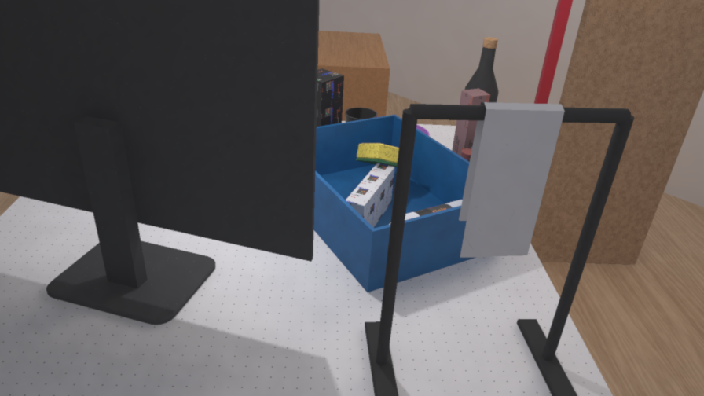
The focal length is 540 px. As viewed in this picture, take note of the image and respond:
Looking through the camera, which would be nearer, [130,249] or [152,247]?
[130,249]

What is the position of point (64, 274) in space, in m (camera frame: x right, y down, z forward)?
(-0.462, 0.123, 0.873)

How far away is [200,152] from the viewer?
2.386 ft

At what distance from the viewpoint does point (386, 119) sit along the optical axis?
1247 millimetres

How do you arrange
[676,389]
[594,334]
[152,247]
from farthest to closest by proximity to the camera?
[594,334] → [676,389] → [152,247]

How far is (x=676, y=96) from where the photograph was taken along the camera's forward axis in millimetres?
2068

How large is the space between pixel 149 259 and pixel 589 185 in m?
1.887

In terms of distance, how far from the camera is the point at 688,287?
2.351 m

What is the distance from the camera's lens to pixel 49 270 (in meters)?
0.895

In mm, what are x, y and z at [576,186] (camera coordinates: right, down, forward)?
(929, -47, 2256)

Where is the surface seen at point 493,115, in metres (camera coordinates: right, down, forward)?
(0.147, -0.085, 0.566)

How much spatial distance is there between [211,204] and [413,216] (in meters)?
0.380

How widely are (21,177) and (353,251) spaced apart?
1.752 ft

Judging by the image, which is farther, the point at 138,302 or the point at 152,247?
the point at 152,247

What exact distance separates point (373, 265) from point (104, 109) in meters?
0.452

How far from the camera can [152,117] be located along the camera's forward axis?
2.371ft

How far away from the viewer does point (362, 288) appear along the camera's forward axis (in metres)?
0.900

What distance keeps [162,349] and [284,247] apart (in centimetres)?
22.2

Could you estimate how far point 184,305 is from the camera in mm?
837

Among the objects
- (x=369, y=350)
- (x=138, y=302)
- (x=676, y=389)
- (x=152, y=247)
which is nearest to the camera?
(x=369, y=350)

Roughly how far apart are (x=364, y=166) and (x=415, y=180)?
0.420 feet

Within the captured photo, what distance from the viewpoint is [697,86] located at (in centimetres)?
205.1

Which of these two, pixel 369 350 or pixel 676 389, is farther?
pixel 676 389
